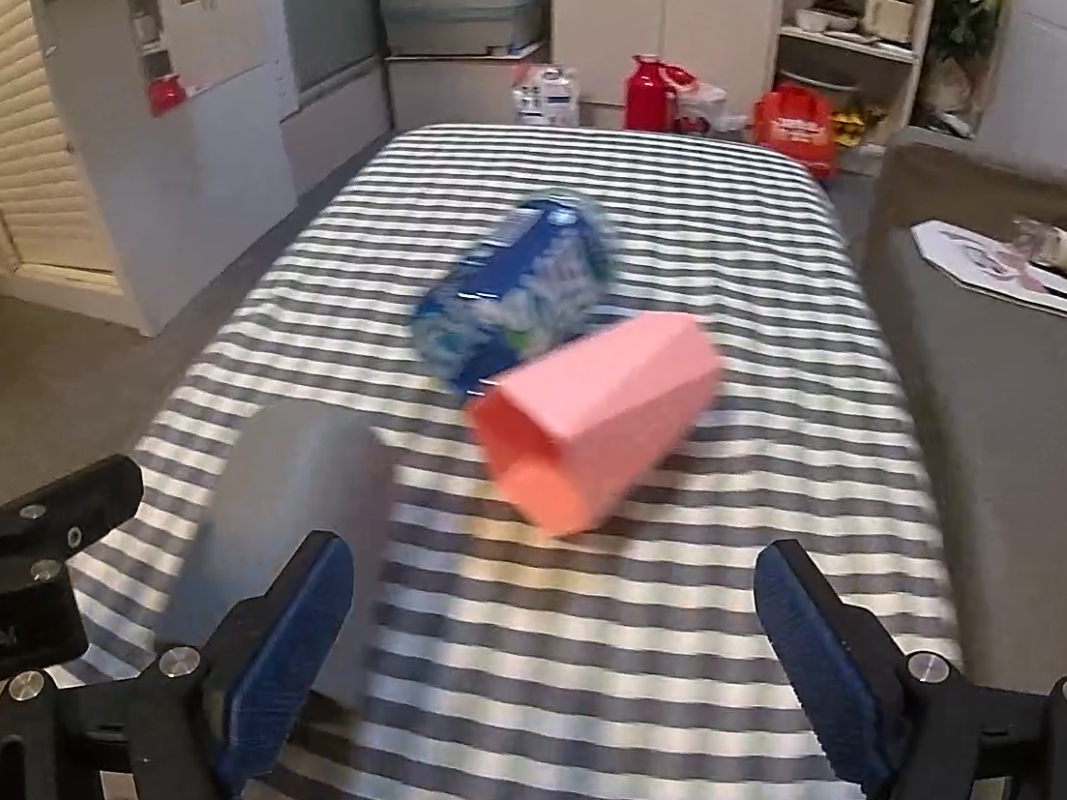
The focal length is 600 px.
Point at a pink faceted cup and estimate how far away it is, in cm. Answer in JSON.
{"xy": [596, 423], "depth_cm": 20.2}
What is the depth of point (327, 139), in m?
1.64
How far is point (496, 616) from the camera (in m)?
0.21
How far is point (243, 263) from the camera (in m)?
1.34
